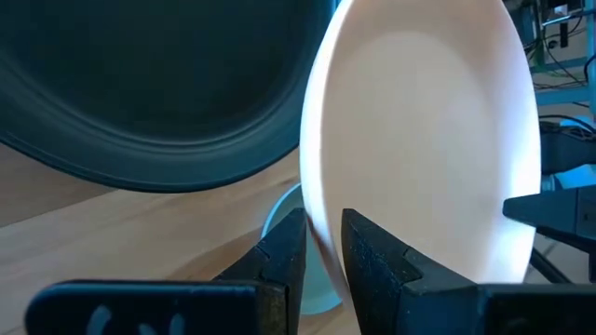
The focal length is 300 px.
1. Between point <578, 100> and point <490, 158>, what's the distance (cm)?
150.7cm
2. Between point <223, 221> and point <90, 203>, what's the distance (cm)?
13.0cm
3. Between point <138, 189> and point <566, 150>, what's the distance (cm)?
59.2cm
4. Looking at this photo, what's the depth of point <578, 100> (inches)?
49.3in
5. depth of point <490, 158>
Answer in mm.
200mm
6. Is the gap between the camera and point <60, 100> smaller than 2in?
Nope
